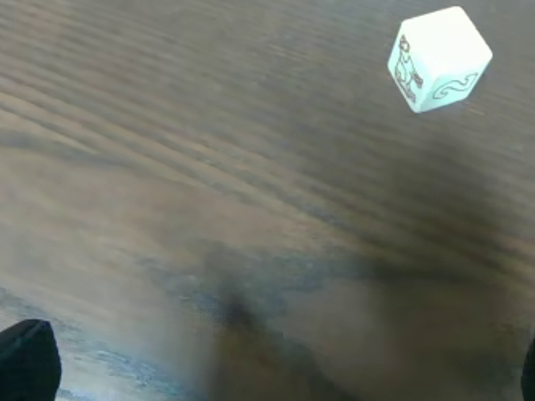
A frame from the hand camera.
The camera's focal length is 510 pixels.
The physical width of the white block at x=442, y=55 comes out to 3.9 cm.
